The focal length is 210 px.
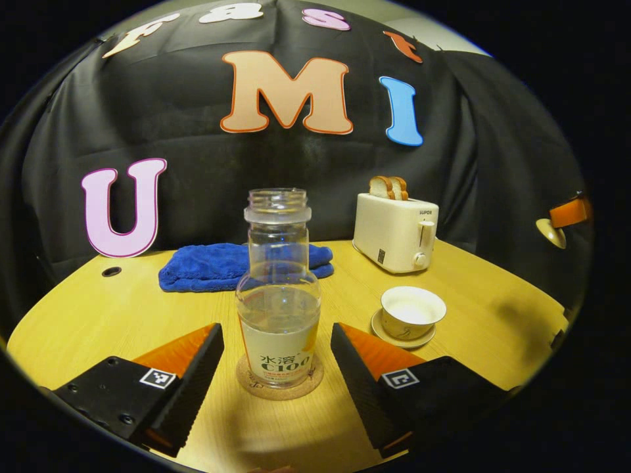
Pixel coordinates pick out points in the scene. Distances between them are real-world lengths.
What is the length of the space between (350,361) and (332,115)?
56.0cm

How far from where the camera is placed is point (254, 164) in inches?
18.00

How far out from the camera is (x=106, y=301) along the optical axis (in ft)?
0.679

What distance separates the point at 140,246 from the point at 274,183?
15.37 inches

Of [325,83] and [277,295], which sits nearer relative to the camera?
[277,295]

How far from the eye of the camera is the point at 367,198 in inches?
18.02

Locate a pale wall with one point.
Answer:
(436, 39)

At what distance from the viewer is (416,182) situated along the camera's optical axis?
58.9 centimetres

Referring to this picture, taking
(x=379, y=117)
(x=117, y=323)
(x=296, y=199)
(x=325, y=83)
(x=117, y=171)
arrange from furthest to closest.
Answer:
(x=379, y=117) → (x=325, y=83) → (x=117, y=171) → (x=117, y=323) → (x=296, y=199)

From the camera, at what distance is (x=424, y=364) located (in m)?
0.075

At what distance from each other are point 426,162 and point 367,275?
0.478 metres

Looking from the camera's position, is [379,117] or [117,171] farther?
[379,117]

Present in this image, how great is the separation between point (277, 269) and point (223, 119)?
47.0 cm

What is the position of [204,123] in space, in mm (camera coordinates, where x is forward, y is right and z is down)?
(375, -244, -307)

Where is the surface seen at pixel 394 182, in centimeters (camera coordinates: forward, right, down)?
(43.1, 17.9, -13.2)

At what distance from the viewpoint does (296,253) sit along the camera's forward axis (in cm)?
10.8

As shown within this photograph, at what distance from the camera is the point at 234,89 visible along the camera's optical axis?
14.03 inches

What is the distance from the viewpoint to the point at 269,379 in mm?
133
